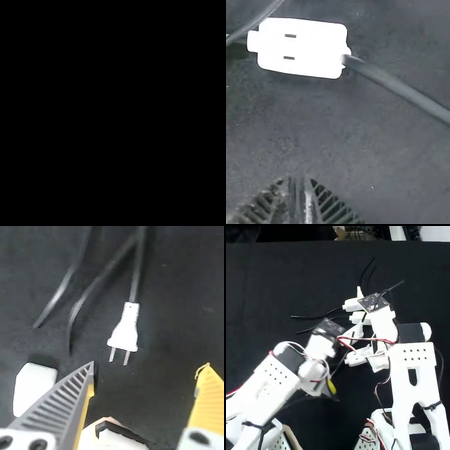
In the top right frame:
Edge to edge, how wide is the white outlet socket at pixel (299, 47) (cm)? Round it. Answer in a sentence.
The true width of the white outlet socket at pixel (299, 47) is 3 cm.
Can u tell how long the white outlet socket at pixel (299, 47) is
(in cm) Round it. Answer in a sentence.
Along its longest axis, the white outlet socket at pixel (299, 47) measures 6 cm.
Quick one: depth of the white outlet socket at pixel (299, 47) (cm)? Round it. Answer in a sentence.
Relative to the camera, the white outlet socket at pixel (299, 47) sits at a depth of 17 cm.
